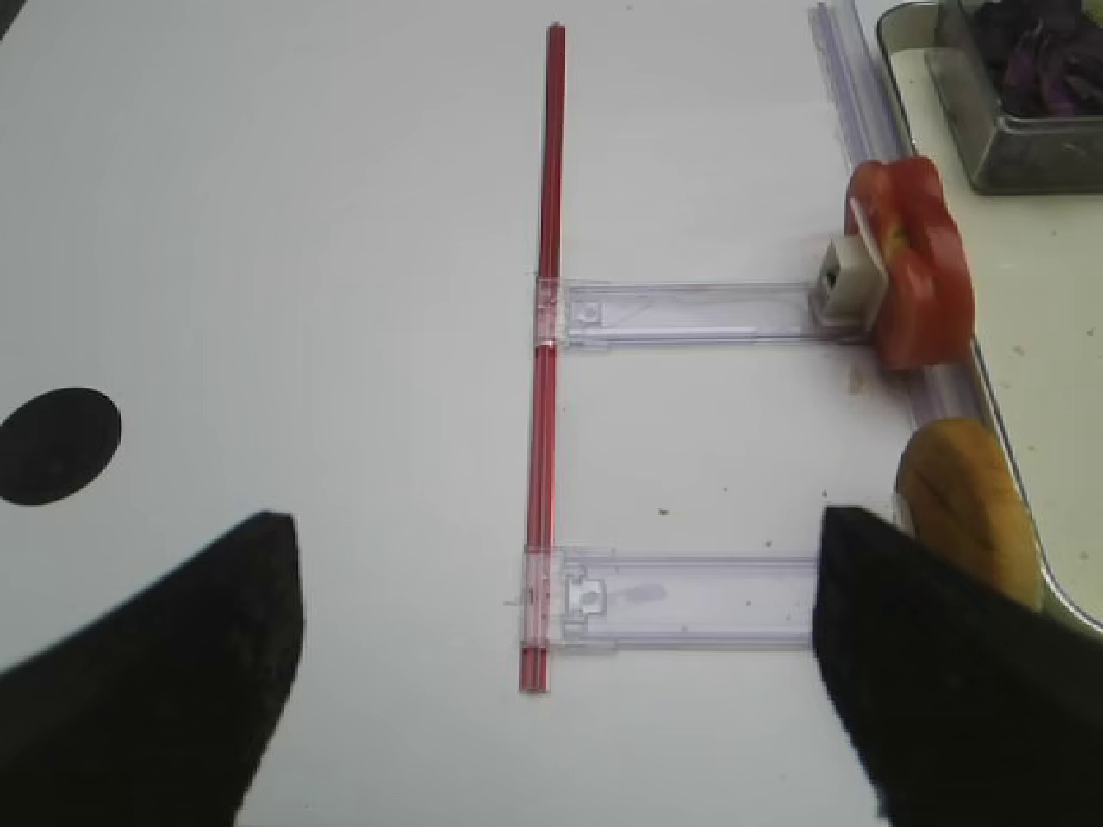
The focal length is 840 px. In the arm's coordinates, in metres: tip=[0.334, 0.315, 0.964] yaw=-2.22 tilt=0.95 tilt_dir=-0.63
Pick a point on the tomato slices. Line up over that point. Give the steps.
Tomato slices: at (912, 278)
Spot straight below the gripper: (564, 780)
Gap right in the image ≈ 0.140 m
Gap up in the image ≈ 0.170 m
Image right, in the arm's axes = (cos(yaw), sin(yaw)) = (cos(-2.22), sin(-2.22)) = (-0.605, -0.797)
Image up, in the arm's axes = (-sin(yaw), cos(yaw)) = (0.797, -0.605)
Move = gap right · image right + gap up · image up = 0.140 · (-0.605, -0.797) + 0.170 · (0.797, -0.605) = (0.051, -0.214) m
New position = tip + move = (0.334, 0.315) + (0.051, -0.214) = (0.385, 0.101) m
Distance to move = √(0.051² + (-0.214)²) = 0.220 m
Already lined up (within 0.02 m)? 0.220 ≥ 0.02, so no
